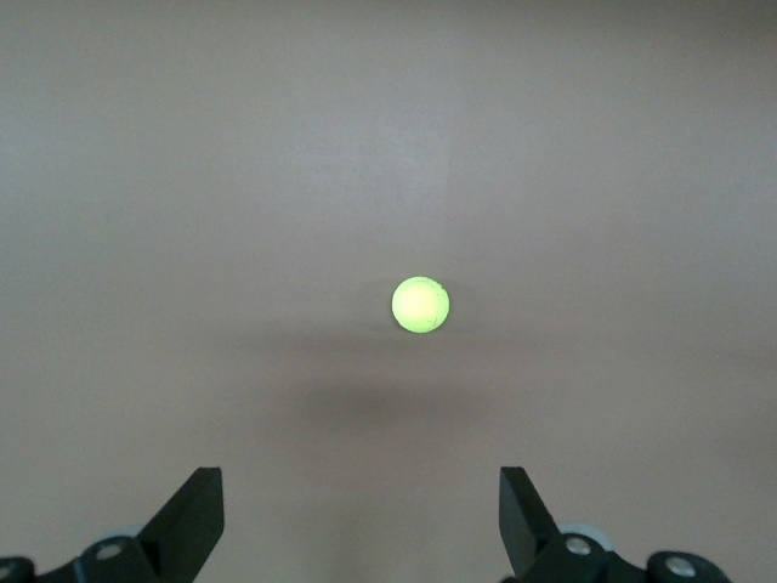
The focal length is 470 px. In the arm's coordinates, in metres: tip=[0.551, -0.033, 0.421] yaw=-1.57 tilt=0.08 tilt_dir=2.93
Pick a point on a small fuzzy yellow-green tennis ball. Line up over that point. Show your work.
Small fuzzy yellow-green tennis ball: at (419, 303)
Spot straight below the gripper: (389, 290)
Error right in the image ≈ 0.034 m
Error up in the image ≈ -0.008 m
Image right, in the arm's axes = (cos(yaw), sin(yaw)) = (cos(-1.57), sin(-1.57)) = (0.001, -1.000)
Image up, in the arm's axes = (-sin(yaw), cos(yaw)) = (1.000, 0.001)
Move = error right × image right + error up × image up = 0.034 × (0.001, -1.000) + (-0.008) × (1.000, 0.001) = (-0.008, -0.034) m
Goal = tip + move = (0.551, -0.033) + (-0.008, -0.034) = (0.543, -0.067) m
Length of the move = √((-0.008)² + (-0.034)²) = 0.035 m
Lined up before moving (within 0.02 m)? 0.035 ≥ 0.02, so no
